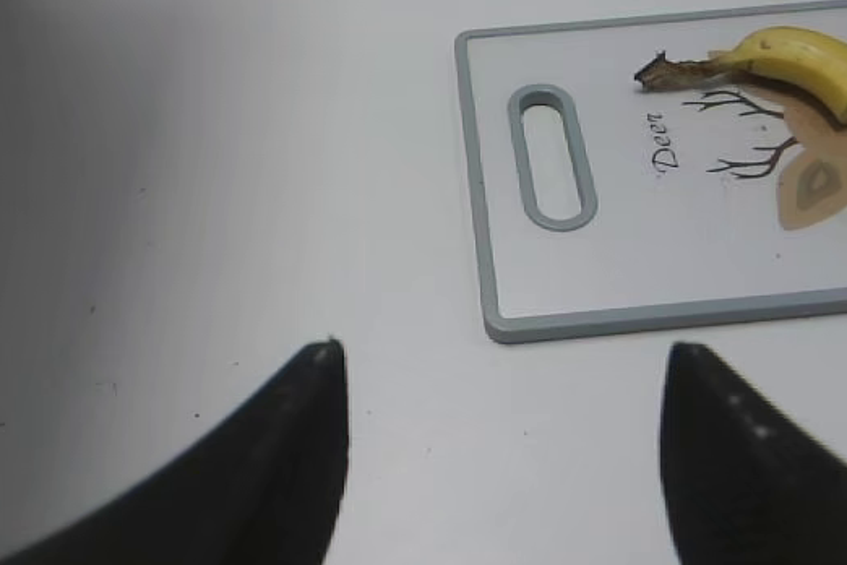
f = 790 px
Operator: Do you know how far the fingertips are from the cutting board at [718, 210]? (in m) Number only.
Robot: 0.326
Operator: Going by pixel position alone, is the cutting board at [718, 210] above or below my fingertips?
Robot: above
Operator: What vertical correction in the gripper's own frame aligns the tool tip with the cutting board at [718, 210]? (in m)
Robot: down by 0.086
